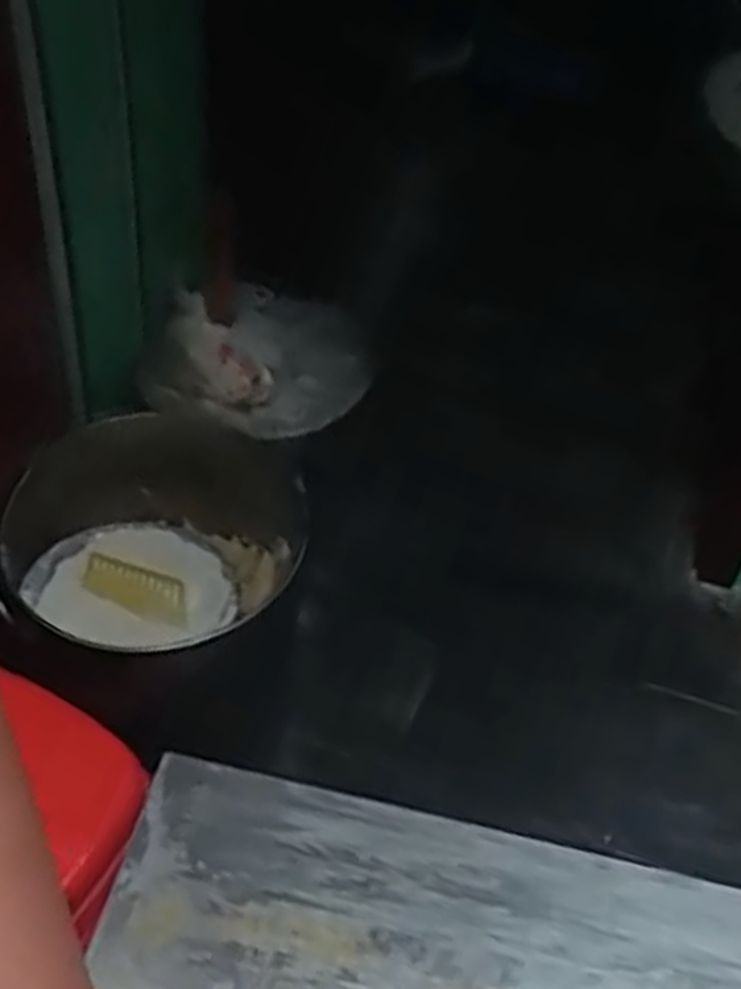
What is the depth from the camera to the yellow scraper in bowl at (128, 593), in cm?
143.8
